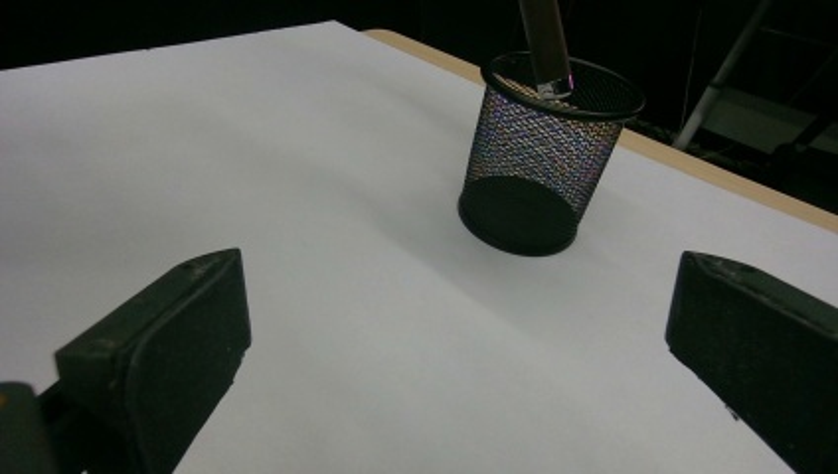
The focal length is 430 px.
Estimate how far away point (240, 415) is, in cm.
17.6
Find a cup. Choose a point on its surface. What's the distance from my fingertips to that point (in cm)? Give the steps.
Where the fingertips would meet: at (452, 261), depth ≈ 11.2 cm
Cup: at (546, 141), depth ≈ 22.1 cm
Ahead = object depth − fingertip depth = 22.1 − 11.2 = 10.9 cm
Right of the fingertips ≈ 5.7 cm
Down from the fingertips ≈ -5.6 cm
Total distance = √(ahead² + right² + down²) = √(10.9² + 5.7² + (-5.6)²) = 13.5 cm
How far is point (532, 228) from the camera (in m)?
0.260
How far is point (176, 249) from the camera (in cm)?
24.0
